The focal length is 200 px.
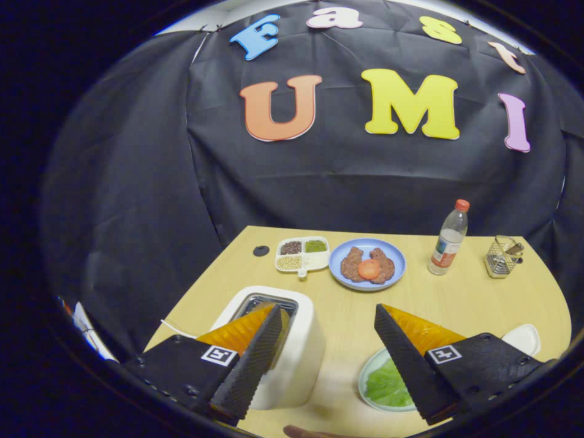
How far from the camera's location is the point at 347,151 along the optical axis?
2.111ft

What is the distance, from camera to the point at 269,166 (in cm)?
75.3

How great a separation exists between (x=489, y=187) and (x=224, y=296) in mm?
1032

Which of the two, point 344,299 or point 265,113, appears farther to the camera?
point 265,113

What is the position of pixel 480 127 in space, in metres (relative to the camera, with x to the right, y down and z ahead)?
(0.660, -0.413, 0.383)

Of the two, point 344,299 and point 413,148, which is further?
point 413,148

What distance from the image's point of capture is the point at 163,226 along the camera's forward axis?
28.13 inches

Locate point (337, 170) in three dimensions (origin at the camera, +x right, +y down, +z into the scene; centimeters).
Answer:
(16.2, -20.4, 68.6)

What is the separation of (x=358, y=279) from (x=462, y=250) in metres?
0.385

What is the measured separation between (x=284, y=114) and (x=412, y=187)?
573 millimetres

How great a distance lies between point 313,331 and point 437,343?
0.189 meters

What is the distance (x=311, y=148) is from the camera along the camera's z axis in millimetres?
677

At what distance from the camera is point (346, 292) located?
1.400ft

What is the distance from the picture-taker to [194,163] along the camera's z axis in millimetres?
801

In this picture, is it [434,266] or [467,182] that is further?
[467,182]

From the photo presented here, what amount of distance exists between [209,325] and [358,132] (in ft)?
2.603

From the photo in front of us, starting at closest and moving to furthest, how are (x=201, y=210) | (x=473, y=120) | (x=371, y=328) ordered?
(x=371, y=328) → (x=473, y=120) → (x=201, y=210)

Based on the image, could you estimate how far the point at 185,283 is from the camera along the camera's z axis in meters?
0.809

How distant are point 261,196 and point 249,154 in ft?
0.673

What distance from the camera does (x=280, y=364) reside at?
0.153 meters

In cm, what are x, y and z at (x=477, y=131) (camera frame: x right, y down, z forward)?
(65.1, -39.2, 39.8)

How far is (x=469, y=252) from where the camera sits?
42.8cm

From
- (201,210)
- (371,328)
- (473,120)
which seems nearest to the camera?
(371,328)
